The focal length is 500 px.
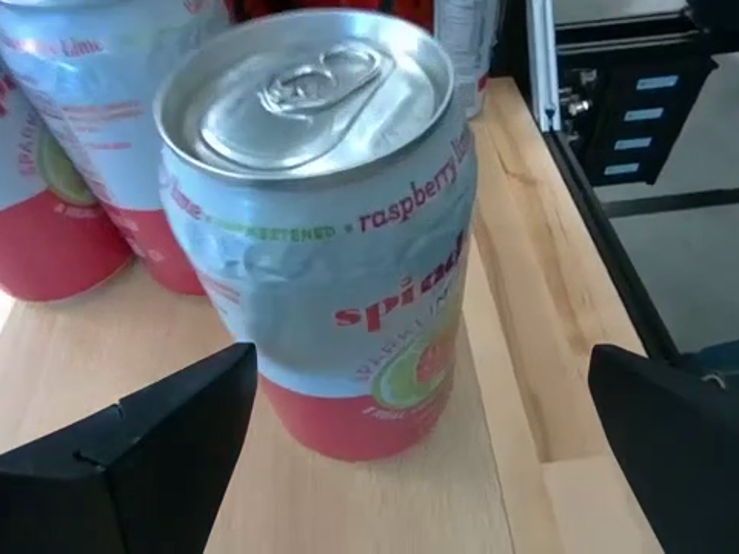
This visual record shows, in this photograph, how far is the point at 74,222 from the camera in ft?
0.638

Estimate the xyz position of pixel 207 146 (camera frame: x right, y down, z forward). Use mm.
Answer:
(-29, -24, 91)

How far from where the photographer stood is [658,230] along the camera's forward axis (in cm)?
152.6

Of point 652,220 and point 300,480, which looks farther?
point 652,220

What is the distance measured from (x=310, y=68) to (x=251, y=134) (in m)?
0.022

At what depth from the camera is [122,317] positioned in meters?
0.214

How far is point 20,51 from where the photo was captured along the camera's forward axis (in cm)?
13.7

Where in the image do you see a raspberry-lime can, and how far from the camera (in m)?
(334, 231), 0.086 m

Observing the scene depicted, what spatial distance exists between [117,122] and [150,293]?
0.095 meters

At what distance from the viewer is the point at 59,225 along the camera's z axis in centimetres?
19.0

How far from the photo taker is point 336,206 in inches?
3.32

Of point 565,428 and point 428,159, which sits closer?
point 428,159

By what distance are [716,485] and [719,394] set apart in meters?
0.015

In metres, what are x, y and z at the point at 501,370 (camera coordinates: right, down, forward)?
(0.092, 0.065, 0.344)

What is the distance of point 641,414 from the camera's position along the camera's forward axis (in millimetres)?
87

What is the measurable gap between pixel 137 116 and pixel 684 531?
15.9cm

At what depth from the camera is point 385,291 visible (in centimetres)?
9.8

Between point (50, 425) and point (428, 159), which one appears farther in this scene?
point (50, 425)
